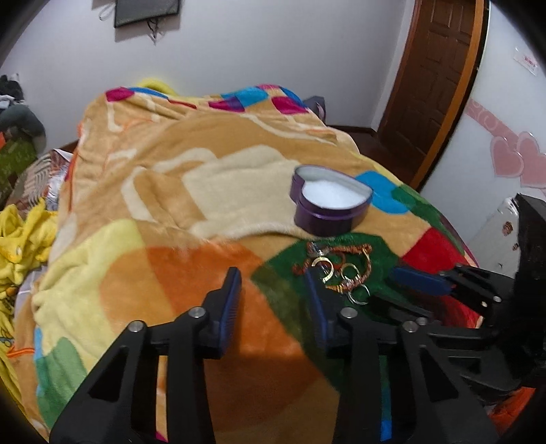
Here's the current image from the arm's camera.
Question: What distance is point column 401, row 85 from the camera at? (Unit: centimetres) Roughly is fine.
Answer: 141 cm.

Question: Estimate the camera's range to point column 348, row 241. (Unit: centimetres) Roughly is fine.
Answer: 21 cm.

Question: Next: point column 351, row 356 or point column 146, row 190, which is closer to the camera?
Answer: Point column 351, row 356.

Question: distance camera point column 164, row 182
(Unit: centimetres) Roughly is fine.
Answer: 23 cm.

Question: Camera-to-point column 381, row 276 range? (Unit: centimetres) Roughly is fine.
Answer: 18 cm.

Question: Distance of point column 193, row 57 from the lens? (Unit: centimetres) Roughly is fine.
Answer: 93 cm.

